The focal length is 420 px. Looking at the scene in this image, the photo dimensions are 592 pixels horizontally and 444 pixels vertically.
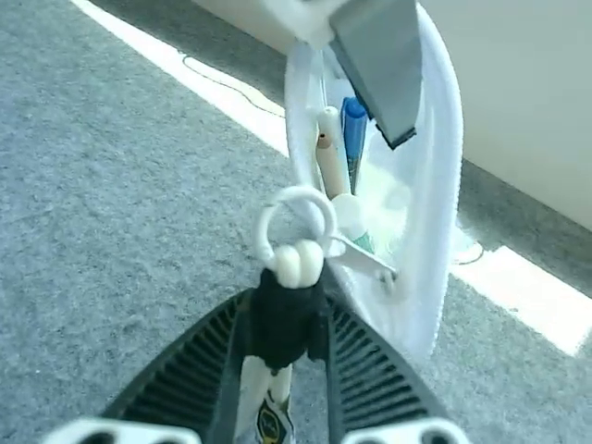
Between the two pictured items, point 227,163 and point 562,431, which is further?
point 227,163

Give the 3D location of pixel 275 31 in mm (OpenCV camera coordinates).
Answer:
(-43, -262, 575)

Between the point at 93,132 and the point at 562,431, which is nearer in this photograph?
the point at 562,431

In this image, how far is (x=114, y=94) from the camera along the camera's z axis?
1.399 ft

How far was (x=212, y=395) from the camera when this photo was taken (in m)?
0.086

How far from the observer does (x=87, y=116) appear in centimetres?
39.4

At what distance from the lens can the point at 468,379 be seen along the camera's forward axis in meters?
0.290

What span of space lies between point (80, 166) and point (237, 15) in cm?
36.8

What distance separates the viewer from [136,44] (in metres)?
0.506

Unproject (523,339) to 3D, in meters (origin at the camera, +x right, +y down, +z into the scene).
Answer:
(0.168, 0.091, 0.326)

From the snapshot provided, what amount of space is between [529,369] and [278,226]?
219 mm

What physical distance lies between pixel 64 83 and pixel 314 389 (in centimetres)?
38.3

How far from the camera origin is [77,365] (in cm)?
23.9

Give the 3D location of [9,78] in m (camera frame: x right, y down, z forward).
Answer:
(-0.291, -0.142, 0.407)

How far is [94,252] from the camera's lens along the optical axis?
0.964ft

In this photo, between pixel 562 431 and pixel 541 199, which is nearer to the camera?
pixel 562 431

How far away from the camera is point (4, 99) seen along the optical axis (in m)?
0.384

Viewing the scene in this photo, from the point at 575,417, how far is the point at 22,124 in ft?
1.627

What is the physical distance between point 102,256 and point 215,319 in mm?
219

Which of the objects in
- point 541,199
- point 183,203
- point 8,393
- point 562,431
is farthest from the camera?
point 541,199

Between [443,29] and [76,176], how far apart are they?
38.6cm

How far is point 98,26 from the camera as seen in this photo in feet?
1.692

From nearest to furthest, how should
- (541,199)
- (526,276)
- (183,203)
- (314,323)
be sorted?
(314,323), (183,203), (526,276), (541,199)
